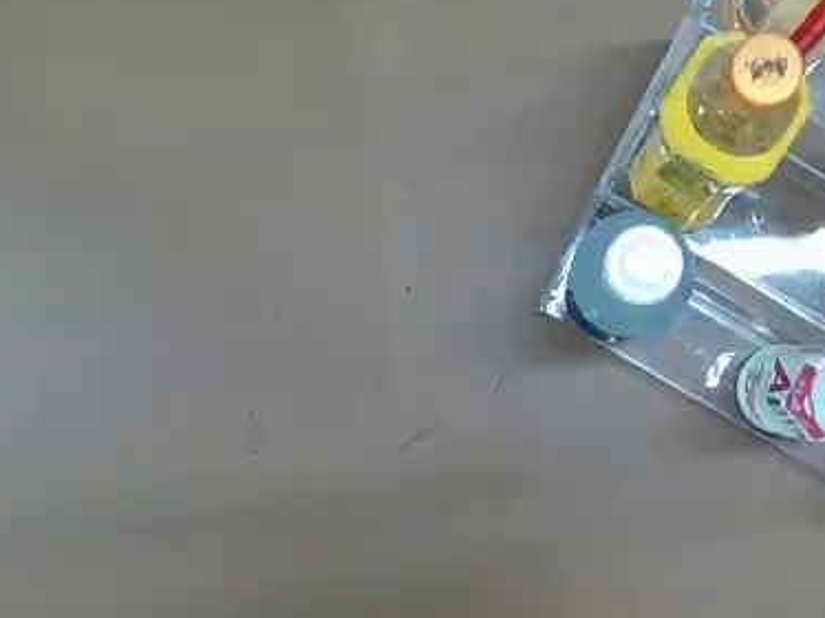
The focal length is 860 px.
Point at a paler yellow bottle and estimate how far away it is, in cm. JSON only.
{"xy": [733, 113], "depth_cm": 35.4}
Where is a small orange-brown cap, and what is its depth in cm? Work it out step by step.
Location: (768, 65)
Endpoints: (740, 96), (792, 45)
Apparent size = √((792 - 740)² + (96 - 45)²) = 73 px
True size ≈ 2.9 cm
Depth = focal length × true size / apparent size = 860 × 2.9 / 73 = 34.2 cm
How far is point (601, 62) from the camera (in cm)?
63.4
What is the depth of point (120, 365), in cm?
65.3
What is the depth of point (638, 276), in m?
0.43
